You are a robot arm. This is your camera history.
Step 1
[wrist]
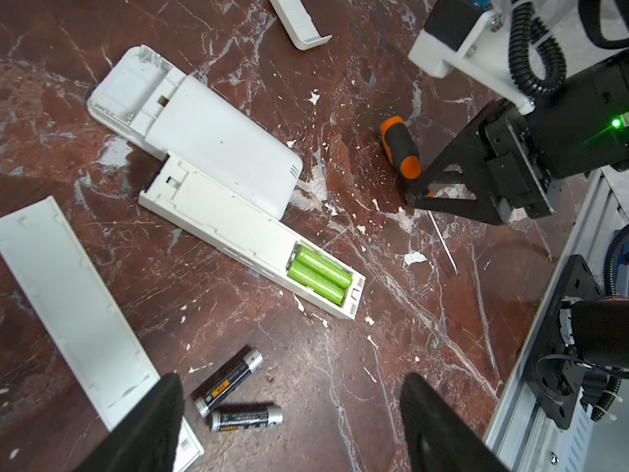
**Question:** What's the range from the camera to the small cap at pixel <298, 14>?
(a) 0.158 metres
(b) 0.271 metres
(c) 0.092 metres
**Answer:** b

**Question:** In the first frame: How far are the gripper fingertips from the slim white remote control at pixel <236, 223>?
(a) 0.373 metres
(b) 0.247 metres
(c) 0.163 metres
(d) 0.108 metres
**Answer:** d

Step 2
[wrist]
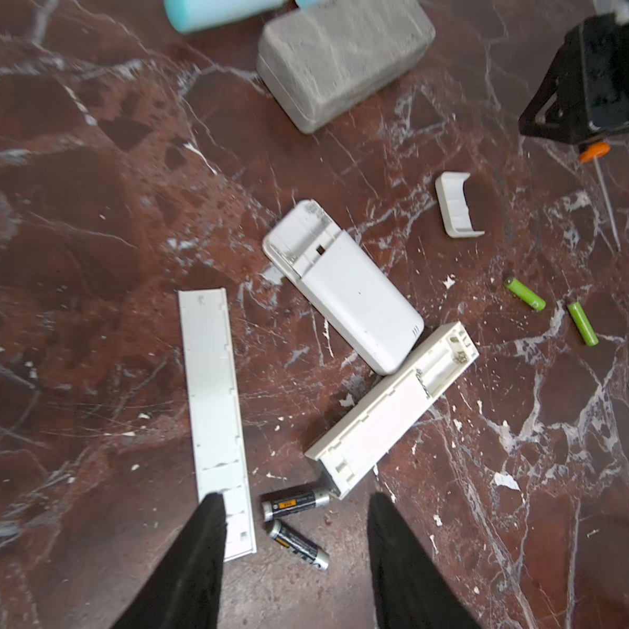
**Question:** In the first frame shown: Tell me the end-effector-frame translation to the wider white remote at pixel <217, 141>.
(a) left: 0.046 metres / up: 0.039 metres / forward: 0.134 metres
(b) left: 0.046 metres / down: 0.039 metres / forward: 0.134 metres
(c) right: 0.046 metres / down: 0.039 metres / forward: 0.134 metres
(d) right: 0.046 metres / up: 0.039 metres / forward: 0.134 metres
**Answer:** a

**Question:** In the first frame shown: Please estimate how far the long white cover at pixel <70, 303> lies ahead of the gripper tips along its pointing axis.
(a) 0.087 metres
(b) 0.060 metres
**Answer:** b

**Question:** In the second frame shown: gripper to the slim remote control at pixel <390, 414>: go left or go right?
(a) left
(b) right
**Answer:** b

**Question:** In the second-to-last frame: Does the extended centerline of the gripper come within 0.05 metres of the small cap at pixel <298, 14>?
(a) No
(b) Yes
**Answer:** a

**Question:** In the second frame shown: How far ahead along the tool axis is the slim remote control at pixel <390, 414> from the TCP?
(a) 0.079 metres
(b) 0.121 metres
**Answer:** b

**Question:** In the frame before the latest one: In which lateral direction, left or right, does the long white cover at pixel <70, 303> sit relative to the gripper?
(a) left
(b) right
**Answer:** a

